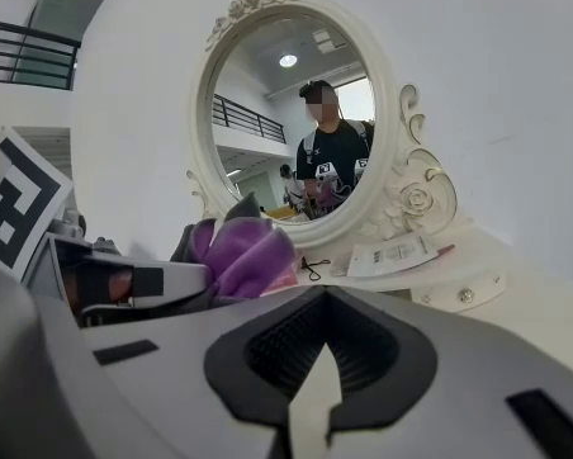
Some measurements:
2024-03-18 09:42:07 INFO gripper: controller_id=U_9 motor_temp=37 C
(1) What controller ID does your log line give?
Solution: The log line gives the controller ID as U_9.
(2) Range to the spot at (240, 259) (meters)? A rough figure will do. Leave out the unit.
Solution: 0.17
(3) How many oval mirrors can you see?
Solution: One.
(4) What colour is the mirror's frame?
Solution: The mirror's frame is white or cream.
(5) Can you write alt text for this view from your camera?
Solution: A wide-angle view from a gripper facing an ornate oval mirror on a white dressing table, with a person in a dark shirt reflected in the glass.
